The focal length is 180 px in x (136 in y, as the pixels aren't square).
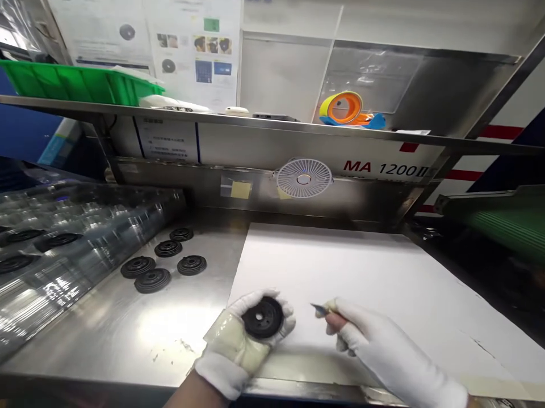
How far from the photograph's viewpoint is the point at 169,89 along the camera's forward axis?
0.465m

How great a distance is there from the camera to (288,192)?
0.504 m

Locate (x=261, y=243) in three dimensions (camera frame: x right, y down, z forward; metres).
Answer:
(-0.034, 0.156, 0.541)

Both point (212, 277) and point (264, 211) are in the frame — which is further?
point (264, 211)

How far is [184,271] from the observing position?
39.8 centimetres

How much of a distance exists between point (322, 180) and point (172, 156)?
558 mm

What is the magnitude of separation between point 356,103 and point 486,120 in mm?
399

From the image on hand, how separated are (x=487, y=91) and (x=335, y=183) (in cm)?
56.4

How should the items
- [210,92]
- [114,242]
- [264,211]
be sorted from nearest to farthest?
1. [114,242]
2. [210,92]
3. [264,211]

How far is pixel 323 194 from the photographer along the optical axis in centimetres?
88.4

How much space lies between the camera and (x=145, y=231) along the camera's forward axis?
1.548 feet

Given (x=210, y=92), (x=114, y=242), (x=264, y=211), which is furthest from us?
(x=264, y=211)

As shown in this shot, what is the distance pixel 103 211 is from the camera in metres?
0.464

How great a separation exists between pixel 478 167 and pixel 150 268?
4.236 ft

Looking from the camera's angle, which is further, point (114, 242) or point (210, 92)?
point (210, 92)

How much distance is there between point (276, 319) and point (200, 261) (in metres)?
0.233

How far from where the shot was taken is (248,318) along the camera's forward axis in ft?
0.879

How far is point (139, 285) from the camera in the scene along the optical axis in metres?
0.353

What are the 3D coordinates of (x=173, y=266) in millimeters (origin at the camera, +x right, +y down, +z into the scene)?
(-233, 193, 414)

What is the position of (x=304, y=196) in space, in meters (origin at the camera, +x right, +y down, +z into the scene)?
(0.094, -0.030, 0.517)

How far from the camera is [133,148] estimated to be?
63.6cm

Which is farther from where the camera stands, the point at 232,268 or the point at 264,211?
the point at 264,211

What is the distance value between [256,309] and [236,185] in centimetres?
48.9
